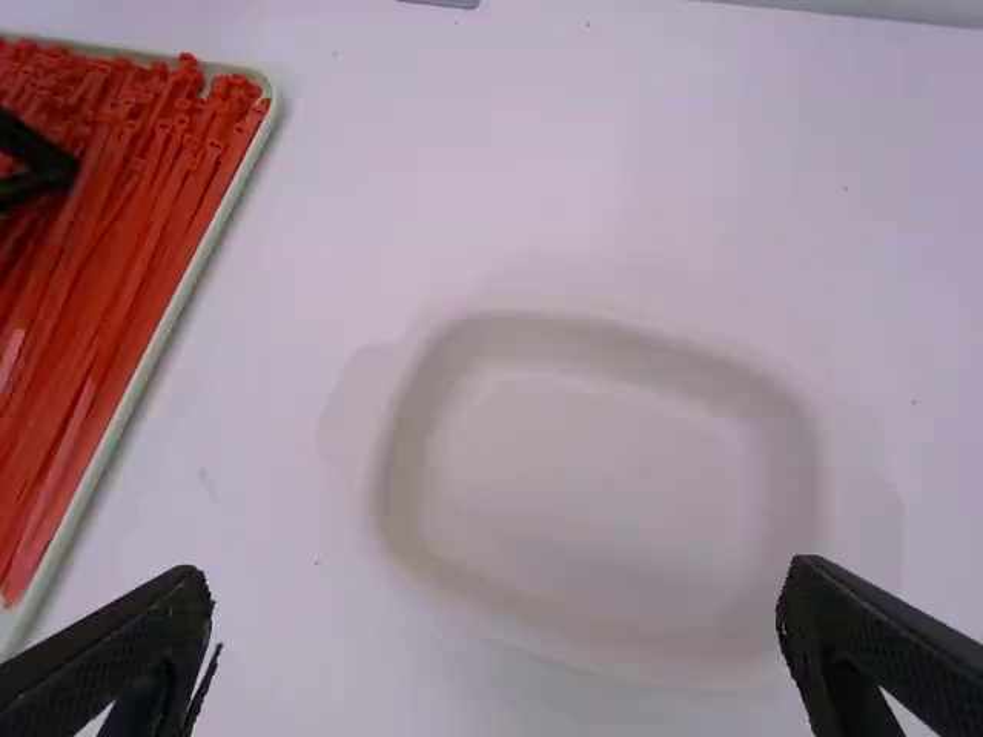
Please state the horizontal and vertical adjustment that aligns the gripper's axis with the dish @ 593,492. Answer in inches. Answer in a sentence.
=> It's 2in to the right and 4in down.
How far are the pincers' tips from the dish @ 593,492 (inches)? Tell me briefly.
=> Around 8in, I'd say.
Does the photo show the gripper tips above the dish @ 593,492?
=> No.
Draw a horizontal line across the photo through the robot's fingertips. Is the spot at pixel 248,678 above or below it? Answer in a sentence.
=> In the photo, the spot at pixel 248,678 is below the robot's fingertips.
